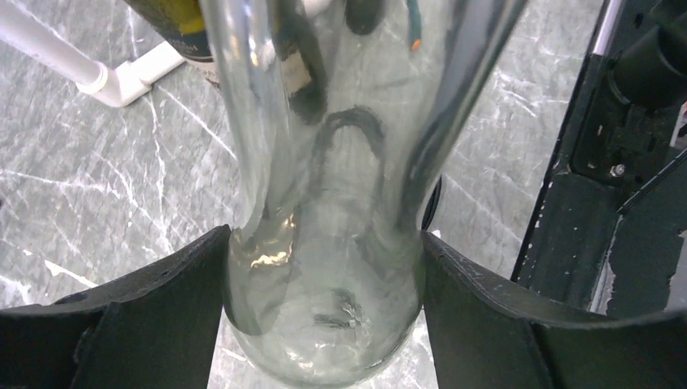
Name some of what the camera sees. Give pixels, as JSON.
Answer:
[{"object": "clear glass wine bottle", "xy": [324, 244]}]

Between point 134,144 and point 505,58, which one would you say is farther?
point 134,144

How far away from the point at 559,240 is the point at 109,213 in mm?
435

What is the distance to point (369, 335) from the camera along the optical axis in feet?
0.39

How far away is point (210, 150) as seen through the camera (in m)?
0.36

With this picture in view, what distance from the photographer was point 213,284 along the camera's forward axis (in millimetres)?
115

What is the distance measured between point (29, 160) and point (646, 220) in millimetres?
613

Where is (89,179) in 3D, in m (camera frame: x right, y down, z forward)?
(-0.269, -0.018, 0.368)

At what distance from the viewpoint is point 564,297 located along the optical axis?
0.30 m

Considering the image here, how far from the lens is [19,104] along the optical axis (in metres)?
0.39

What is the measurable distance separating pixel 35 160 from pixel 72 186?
0.190 feet

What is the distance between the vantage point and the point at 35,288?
1.164ft

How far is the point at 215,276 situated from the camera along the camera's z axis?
0.12 m

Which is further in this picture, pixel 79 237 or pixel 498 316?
pixel 79 237

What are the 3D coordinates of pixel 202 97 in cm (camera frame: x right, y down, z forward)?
(-14.9, -10.5, 36.9)

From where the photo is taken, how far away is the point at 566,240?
304 mm

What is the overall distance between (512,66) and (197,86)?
1.056 feet
